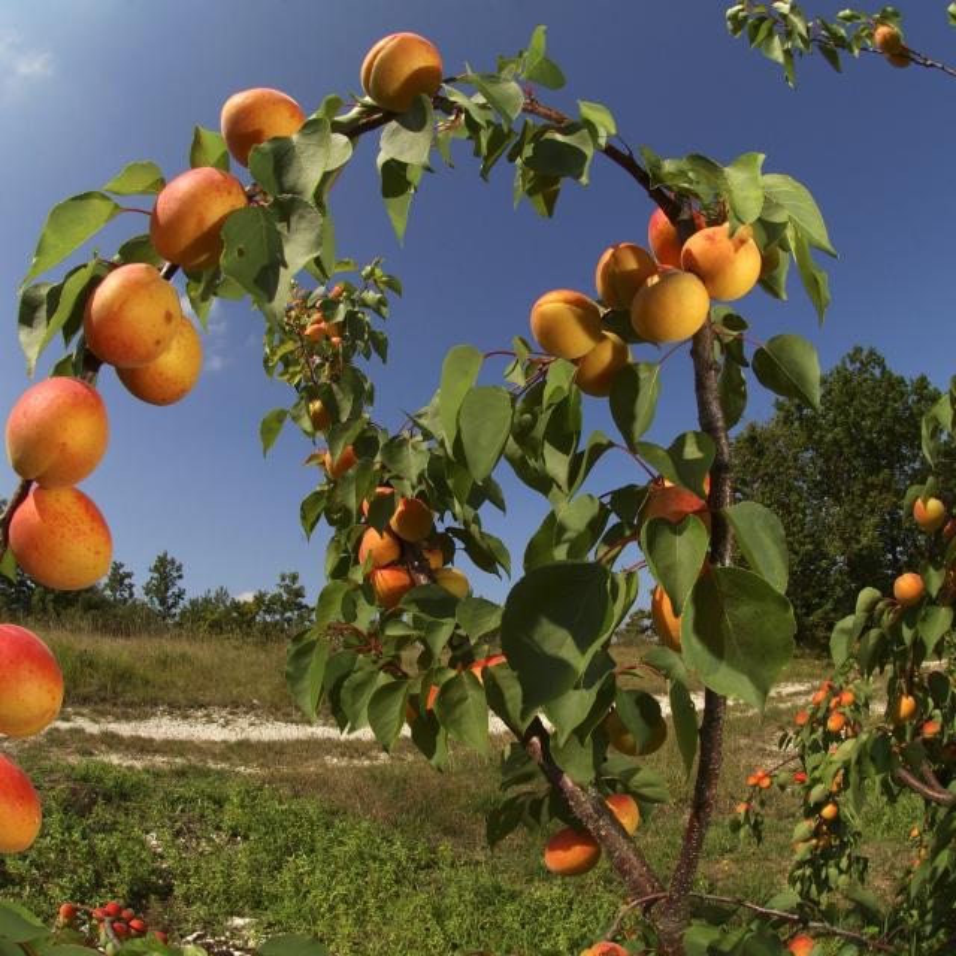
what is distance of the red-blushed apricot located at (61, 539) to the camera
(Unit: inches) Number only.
21.6
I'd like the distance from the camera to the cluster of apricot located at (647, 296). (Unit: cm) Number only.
68.5
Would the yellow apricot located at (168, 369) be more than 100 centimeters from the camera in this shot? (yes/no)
No
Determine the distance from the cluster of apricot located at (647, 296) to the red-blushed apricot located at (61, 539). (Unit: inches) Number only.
13.3
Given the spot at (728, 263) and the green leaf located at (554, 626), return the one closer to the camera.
green leaf located at (554, 626)
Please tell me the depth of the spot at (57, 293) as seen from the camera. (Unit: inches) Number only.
23.3
